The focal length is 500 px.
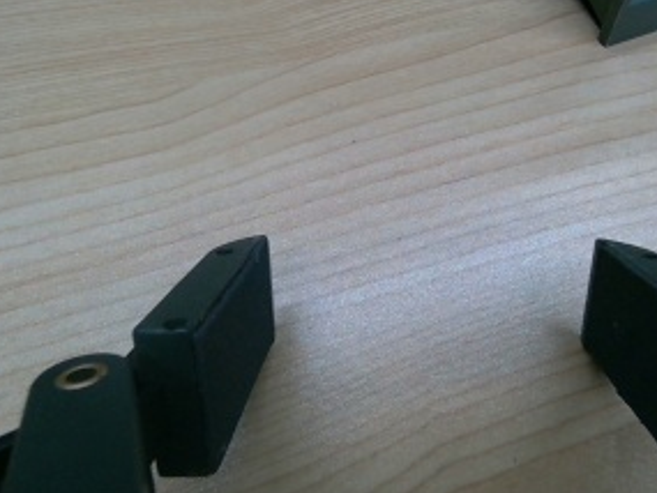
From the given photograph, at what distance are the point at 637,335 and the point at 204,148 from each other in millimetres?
111

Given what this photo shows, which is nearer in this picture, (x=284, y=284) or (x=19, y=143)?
(x=284, y=284)

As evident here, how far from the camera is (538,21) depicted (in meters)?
0.152

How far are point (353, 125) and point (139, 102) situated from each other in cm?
6.2

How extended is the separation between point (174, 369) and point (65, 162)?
94 mm

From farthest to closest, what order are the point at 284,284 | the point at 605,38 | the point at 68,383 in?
the point at 605,38 > the point at 284,284 > the point at 68,383

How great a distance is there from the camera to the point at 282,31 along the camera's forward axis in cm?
15.8

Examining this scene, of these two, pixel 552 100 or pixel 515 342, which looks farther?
pixel 552 100

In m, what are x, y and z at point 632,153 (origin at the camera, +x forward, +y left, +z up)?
(0.125, -0.081, 0.025)

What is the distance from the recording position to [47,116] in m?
0.148

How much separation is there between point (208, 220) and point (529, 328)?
0.080 metres

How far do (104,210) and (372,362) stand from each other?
0.077 meters

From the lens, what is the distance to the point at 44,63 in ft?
0.520

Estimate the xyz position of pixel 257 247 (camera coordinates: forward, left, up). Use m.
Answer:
(0.092, 0.013, 0.000)

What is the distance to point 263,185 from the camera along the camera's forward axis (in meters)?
0.130

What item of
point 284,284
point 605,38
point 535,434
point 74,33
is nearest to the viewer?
point 535,434

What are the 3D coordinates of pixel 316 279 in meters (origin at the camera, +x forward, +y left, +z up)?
(0.116, 0.002, -0.008)

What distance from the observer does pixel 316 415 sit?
0.102 m

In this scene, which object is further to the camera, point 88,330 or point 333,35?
point 333,35

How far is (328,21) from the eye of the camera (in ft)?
0.521

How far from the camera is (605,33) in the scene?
0.142 metres

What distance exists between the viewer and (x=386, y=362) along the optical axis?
0.106 metres
